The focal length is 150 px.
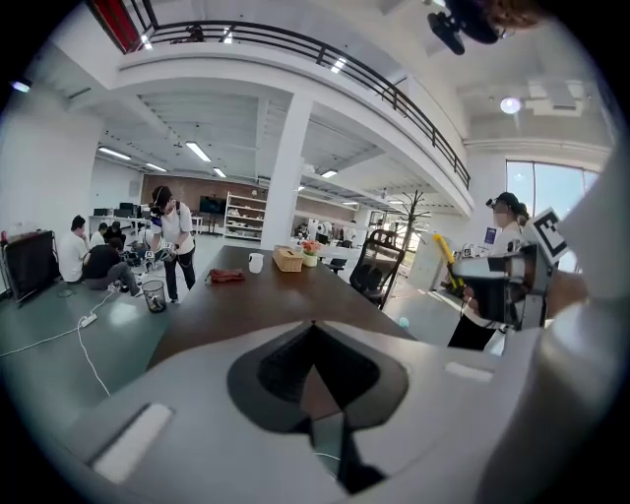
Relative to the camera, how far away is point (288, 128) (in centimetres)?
110.0

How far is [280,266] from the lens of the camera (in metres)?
0.86

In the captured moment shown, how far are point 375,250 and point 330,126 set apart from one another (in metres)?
1.89

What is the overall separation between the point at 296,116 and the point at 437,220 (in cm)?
529.8

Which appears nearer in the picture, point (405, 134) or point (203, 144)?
point (405, 134)

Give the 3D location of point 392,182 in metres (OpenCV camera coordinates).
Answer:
(2.053, -1.777, 3.336)

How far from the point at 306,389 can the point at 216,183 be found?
19.284 ft

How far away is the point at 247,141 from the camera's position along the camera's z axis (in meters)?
2.49

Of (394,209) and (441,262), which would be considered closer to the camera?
(394,209)

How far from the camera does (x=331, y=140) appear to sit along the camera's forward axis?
2.16m

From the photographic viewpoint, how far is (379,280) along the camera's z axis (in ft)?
4.29

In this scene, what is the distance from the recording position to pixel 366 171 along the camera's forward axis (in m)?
3.13

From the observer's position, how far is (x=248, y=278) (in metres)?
0.67

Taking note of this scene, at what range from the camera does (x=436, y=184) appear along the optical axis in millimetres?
2148

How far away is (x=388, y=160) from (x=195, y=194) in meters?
5.86

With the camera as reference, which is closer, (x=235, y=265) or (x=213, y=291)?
(x=213, y=291)

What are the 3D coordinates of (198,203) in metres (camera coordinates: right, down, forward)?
(-4.005, -1.714, 4.351)
